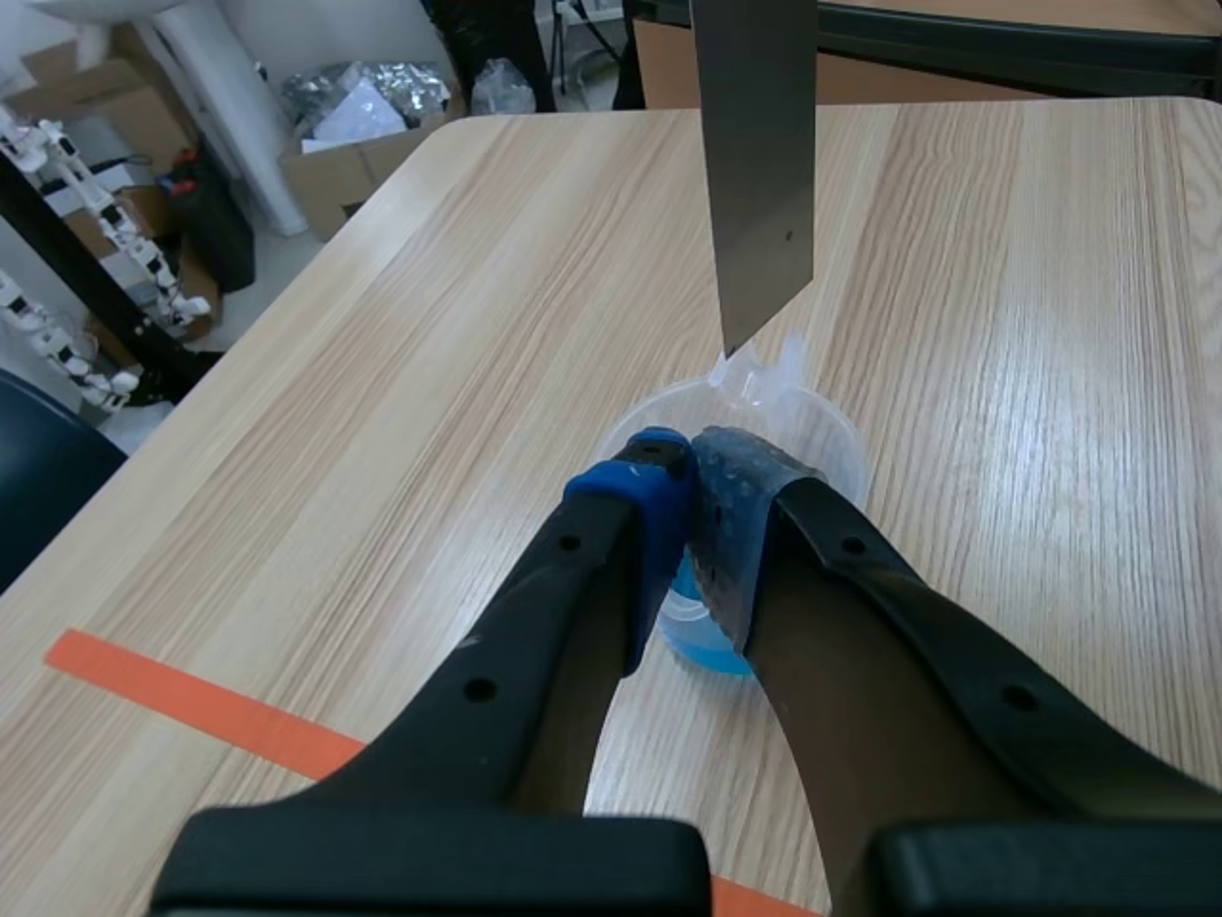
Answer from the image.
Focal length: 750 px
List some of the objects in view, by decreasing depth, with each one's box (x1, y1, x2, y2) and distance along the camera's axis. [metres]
clear plastic bag: [472, 57, 537, 115], 2.170 m
cardboard box: [281, 94, 462, 241], 2.080 m
cardboard box: [84, 241, 223, 367], 1.975 m
cardboard box: [4, 59, 197, 174], 1.923 m
cardboard box: [21, 23, 195, 134], 1.886 m
cardboard box: [632, 19, 1044, 109], 0.910 m
blue chair: [0, 371, 126, 592], 0.527 m
orange tape strip: [46, 630, 811, 917], 0.313 m

